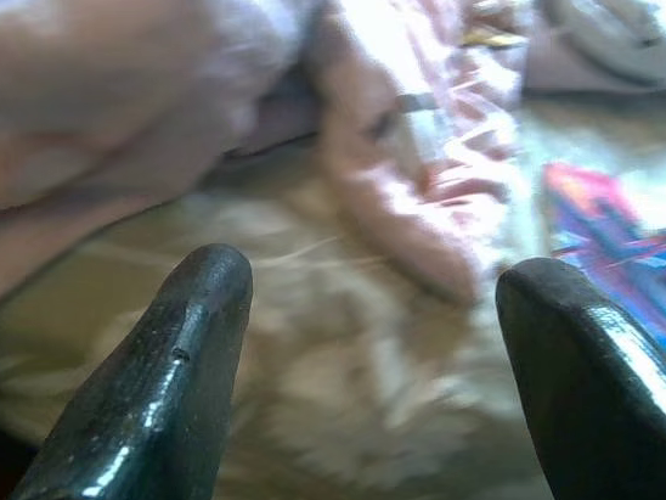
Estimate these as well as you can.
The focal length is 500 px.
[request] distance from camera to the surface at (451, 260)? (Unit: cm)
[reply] Maybe 26.1 cm.
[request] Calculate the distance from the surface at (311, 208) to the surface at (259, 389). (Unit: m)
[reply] Straight line: 0.105 m.
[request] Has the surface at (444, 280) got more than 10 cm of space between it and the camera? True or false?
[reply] True.
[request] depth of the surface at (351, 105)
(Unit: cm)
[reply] I'd say 28.3 cm.
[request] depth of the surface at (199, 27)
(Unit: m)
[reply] Roughly 0.205 m.
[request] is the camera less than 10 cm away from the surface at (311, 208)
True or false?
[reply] False.
